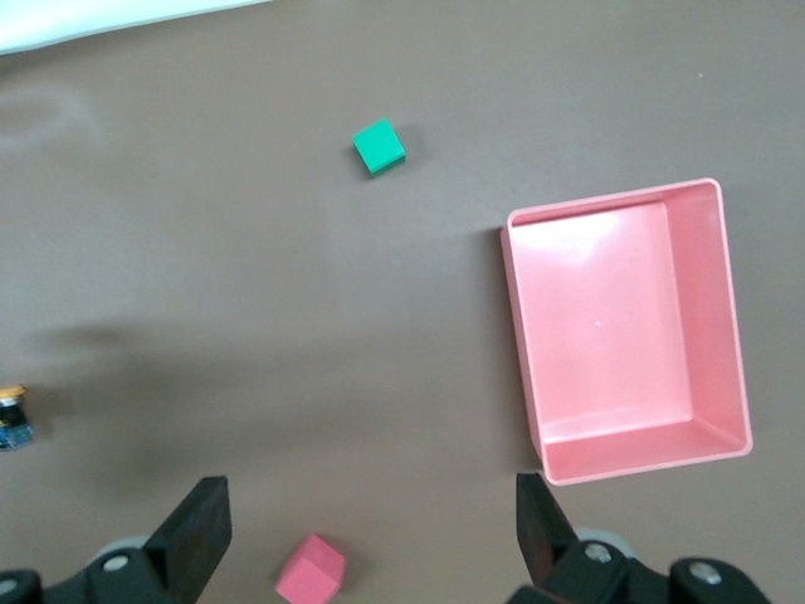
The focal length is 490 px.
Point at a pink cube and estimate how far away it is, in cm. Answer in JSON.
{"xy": [311, 578], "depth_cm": 61.7}
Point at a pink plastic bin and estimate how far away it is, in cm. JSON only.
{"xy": [621, 279], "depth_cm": 64.7}
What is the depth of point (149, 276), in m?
0.659
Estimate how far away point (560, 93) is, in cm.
63.0
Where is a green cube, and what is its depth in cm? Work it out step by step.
Location: (379, 145)
Edges: (368, 127), (389, 166)
Span in the image = √((389 - 368)² + (166 - 127)²) = 44 px
Real span ≈ 5.3 cm
Distance from the camera = focal length × real span / span in the image = 490 × 5.3 / 44 = 59.0 cm
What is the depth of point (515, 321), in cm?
65.0
